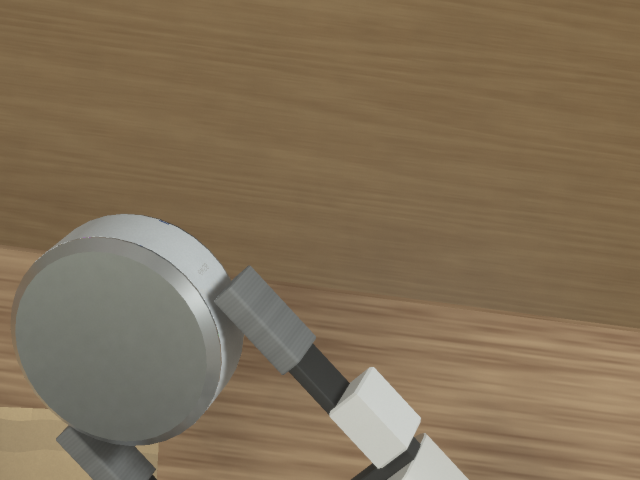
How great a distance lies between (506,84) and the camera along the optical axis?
66.48 inches

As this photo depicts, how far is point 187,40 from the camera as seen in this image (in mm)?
1679

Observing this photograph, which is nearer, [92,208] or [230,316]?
[230,316]

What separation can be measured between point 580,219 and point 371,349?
99.1cm

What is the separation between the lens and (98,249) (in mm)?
579

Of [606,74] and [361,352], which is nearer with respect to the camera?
[361,352]

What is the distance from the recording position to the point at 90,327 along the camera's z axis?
59.1 cm

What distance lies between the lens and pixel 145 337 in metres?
0.586

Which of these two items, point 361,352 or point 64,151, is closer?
point 361,352

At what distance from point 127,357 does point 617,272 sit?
3.739ft

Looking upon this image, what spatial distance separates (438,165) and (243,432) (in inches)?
39.07

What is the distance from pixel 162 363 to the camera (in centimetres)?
58.8

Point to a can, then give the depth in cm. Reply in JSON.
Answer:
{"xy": [125, 329], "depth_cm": 58.7}

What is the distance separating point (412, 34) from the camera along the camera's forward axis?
5.550ft

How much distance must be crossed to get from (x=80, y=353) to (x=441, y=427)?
0.618 feet

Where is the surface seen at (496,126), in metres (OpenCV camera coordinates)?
(0.187, -0.120, 1.681)

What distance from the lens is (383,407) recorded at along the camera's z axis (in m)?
0.583

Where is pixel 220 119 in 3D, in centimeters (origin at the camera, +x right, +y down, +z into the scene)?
(-10.4, -12.6, 166.8)
